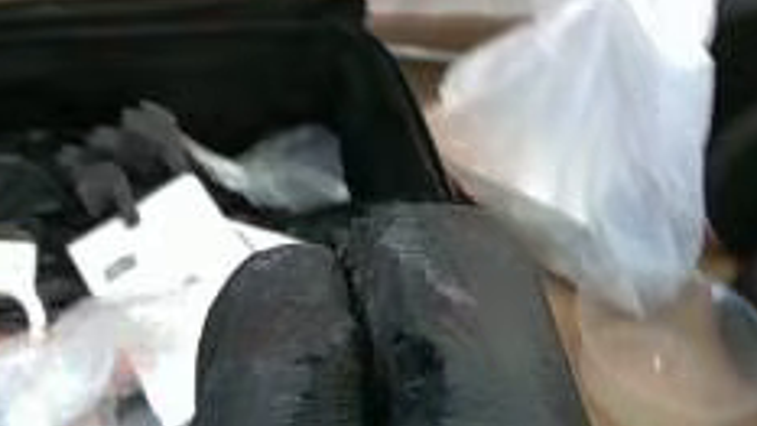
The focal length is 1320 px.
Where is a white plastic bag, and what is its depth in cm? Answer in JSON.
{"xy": [570, 125], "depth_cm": 119.2}
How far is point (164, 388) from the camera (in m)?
0.795
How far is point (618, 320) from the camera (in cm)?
116.5
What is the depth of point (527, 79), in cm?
119.7
